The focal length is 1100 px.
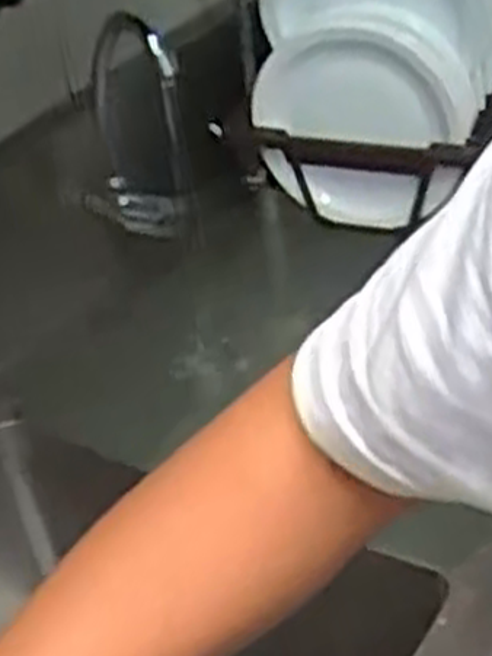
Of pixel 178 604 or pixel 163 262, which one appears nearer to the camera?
pixel 178 604

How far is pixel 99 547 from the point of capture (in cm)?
43.4

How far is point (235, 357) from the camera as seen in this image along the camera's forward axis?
119.7 cm

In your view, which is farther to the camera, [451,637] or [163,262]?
[163,262]

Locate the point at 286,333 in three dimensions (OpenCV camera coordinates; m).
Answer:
(0.044, 0.007, 1.216)

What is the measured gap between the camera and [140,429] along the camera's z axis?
1128 millimetres

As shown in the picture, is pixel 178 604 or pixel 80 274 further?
pixel 80 274

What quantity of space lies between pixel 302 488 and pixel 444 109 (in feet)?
2.568

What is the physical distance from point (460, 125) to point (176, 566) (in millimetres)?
814

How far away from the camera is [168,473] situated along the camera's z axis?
1.445 feet

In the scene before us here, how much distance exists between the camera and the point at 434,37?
1.107m

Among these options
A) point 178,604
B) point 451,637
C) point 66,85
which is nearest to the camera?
point 178,604

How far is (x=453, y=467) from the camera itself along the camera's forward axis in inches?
15.10

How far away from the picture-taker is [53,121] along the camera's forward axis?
45.55 inches

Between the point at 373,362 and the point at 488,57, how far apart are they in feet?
2.787

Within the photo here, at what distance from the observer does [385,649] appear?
1057 millimetres

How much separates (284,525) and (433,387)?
0.300 feet

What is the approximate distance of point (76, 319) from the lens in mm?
1209

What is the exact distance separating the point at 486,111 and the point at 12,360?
0.553 meters

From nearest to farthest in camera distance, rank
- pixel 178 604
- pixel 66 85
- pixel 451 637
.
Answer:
1. pixel 178 604
2. pixel 451 637
3. pixel 66 85

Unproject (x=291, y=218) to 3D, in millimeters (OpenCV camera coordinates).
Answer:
(53, -122, 1282)

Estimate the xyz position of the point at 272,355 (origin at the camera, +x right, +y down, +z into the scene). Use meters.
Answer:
(0.029, 0.031, 1.200)

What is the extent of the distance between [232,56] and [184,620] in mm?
913
